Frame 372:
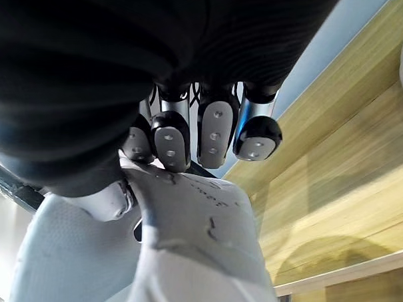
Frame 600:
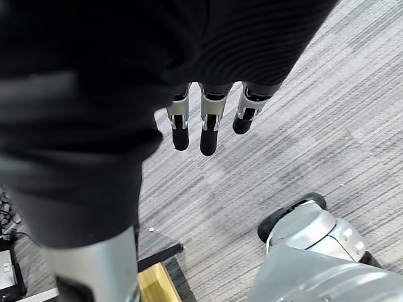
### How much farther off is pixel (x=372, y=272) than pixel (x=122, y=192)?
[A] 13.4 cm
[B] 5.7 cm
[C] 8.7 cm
[C] 8.7 cm

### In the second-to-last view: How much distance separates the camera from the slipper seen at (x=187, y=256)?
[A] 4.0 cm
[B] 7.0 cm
[B] 7.0 cm

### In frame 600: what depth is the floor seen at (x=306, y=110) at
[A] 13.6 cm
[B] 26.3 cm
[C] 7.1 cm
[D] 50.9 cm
[D] 50.9 cm

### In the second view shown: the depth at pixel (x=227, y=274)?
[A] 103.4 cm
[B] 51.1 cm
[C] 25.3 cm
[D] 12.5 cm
[B] 51.1 cm

